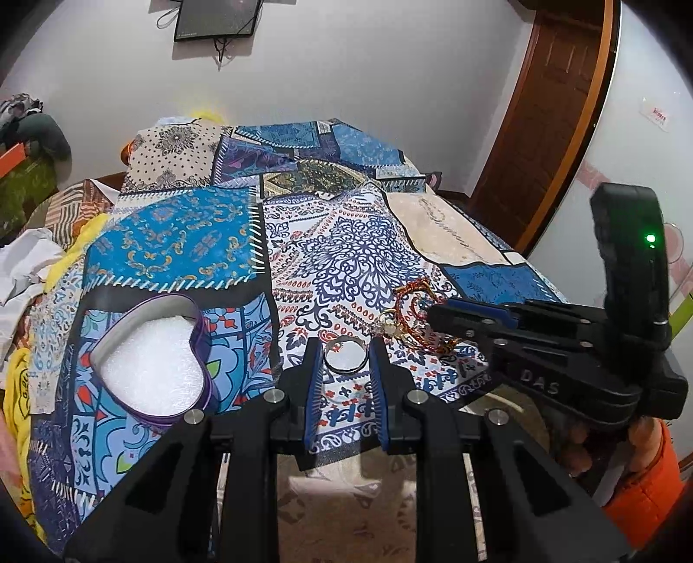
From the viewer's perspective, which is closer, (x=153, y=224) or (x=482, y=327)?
(x=482, y=327)

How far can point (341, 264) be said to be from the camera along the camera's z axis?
218mm

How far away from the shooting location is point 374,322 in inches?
7.58

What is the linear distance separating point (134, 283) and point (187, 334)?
0.10 m

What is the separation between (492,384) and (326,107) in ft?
5.12

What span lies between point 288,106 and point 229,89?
348 mm

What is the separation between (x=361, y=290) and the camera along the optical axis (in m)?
0.21

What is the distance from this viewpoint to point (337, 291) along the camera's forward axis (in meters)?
0.20

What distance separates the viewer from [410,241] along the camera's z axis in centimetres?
29.8

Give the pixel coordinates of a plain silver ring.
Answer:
[345,355]

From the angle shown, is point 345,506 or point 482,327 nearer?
point 345,506

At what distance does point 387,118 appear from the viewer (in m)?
1.46

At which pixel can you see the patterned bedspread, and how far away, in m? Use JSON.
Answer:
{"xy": [208, 243], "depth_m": 0.262}

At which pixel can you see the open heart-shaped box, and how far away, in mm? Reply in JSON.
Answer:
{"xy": [152, 368], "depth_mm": 137}

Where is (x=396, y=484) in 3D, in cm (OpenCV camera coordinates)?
(2.4, 10.0, 10.0)

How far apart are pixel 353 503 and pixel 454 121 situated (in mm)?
2129

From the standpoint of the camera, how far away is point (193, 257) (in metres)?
0.25

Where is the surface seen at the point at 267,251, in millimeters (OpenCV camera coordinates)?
(-87, -31, 279)

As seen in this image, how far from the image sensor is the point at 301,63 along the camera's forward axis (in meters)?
1.04

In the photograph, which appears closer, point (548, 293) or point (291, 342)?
point (291, 342)
